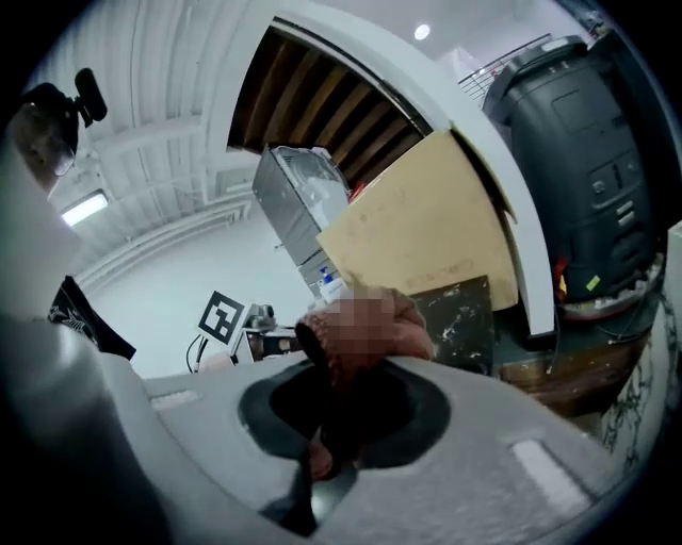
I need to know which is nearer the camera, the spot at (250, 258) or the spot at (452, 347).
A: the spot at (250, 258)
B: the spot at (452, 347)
B: the spot at (452, 347)
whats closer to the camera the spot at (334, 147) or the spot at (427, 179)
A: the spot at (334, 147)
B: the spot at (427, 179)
B: the spot at (427, 179)
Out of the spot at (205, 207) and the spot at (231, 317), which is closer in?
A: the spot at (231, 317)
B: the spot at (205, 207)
A: the spot at (231, 317)
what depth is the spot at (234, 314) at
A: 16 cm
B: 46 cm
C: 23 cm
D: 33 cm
A: 16 cm
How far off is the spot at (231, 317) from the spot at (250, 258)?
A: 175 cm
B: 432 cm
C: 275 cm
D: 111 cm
C: 275 cm
